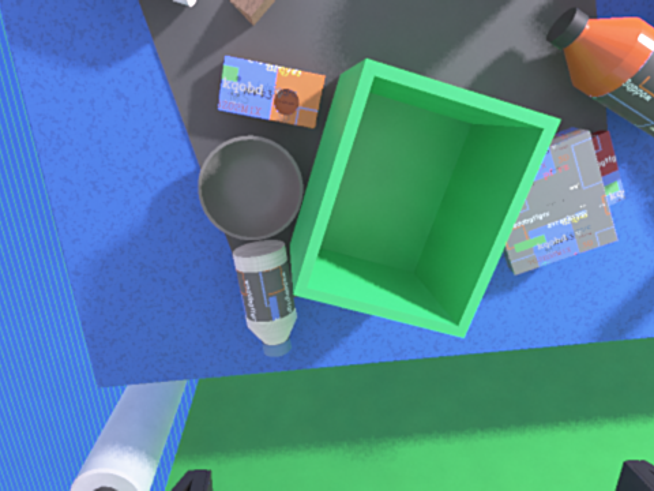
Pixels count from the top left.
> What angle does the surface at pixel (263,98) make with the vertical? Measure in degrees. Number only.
90
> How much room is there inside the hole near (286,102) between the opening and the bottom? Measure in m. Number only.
0.017
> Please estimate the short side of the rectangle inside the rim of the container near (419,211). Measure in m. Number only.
0.126
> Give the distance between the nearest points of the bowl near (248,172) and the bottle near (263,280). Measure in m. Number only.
0.010
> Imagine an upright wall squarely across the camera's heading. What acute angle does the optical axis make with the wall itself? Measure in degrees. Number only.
18
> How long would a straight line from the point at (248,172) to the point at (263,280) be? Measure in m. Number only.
0.108
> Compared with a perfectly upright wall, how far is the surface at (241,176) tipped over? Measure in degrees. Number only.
90
